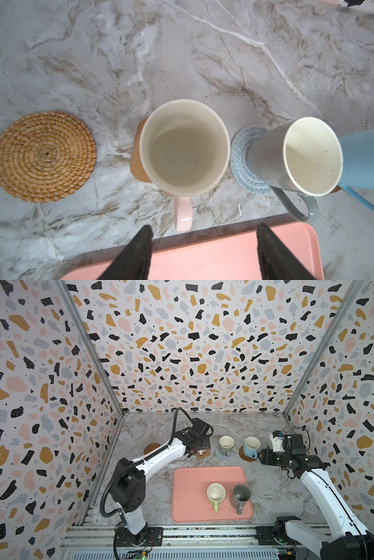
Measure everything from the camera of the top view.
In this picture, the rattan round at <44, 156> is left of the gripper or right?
Left.
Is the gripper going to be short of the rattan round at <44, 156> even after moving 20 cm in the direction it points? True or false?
False.
